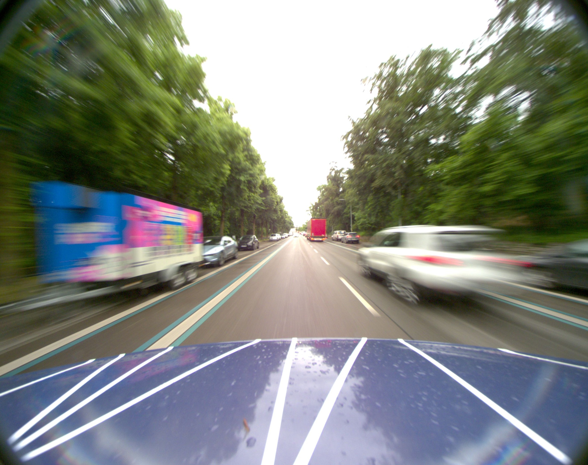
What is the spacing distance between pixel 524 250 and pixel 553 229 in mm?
13226

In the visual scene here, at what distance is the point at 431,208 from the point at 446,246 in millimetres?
16160

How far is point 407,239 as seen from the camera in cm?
459

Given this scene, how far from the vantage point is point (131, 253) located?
471cm

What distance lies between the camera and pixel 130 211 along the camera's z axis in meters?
4.74

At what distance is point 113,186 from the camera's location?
13432mm

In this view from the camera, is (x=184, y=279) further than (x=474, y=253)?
Yes

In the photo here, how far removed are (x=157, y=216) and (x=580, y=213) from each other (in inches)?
798

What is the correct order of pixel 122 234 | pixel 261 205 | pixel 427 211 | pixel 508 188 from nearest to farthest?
pixel 122 234
pixel 508 188
pixel 427 211
pixel 261 205

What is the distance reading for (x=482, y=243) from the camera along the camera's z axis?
3.01 meters

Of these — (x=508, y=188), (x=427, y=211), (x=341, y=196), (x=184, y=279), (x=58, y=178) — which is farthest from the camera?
(x=341, y=196)

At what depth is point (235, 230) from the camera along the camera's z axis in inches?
1911

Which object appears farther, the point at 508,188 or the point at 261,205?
the point at 261,205

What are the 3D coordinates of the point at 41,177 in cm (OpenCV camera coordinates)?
(-1566, -351, 1273)

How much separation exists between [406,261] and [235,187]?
76.8 feet

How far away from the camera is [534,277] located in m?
2.65

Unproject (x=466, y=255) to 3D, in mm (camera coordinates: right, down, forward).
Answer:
(2498, 297, 3014)

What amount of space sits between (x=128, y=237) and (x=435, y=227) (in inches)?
803

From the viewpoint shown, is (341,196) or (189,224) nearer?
(189,224)

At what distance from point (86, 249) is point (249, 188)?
1650cm

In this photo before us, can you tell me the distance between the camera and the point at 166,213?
19.8ft

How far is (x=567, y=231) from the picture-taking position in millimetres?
10540

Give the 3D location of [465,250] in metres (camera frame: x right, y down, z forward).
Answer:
(2.54, 0.24, 3.08)
